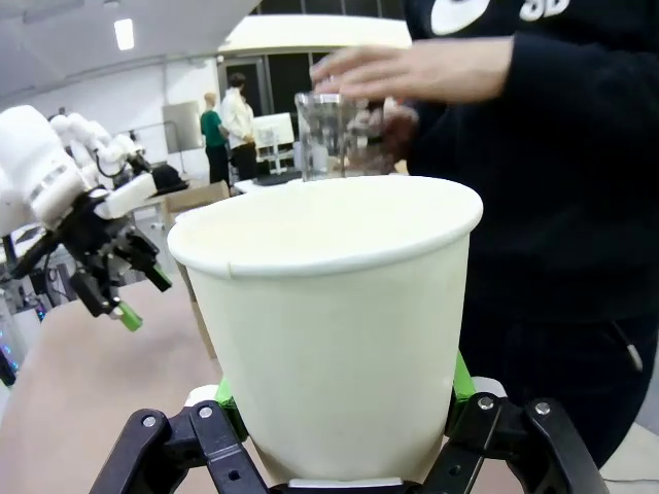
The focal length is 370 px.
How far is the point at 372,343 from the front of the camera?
7.1 cm

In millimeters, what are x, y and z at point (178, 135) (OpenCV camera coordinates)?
(-2460, -1966, 5563)

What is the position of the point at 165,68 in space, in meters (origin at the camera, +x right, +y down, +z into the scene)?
(-2.704, -3.087, 5.224)

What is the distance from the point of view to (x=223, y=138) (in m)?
4.288

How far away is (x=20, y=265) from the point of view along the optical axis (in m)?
0.351

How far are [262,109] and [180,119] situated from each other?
4.775ft

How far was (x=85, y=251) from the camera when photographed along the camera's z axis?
1.274 ft

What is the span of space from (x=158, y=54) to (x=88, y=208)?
5.941 metres

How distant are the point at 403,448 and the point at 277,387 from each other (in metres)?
0.039

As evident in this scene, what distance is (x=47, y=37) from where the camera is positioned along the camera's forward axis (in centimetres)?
248.0

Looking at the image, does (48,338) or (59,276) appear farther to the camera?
(59,276)

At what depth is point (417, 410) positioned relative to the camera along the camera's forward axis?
0.277ft

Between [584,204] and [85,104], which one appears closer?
[584,204]

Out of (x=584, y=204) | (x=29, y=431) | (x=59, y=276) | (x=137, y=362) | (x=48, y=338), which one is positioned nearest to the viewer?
(x=584, y=204)

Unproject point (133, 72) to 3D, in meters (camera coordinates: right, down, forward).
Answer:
(-3.185, -2.978, 4.991)

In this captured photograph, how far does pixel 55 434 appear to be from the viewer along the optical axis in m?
0.346

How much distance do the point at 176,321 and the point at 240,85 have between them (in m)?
4.046

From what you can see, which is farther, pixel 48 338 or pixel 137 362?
pixel 48 338

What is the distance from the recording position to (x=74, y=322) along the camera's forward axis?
24.95 inches

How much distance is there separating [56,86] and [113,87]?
1036 mm

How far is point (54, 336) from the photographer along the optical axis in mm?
584

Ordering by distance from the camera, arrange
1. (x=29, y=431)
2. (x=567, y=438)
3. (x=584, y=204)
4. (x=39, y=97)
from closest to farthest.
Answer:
(x=567, y=438), (x=584, y=204), (x=29, y=431), (x=39, y=97)

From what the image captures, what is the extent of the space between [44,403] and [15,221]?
0.861ft
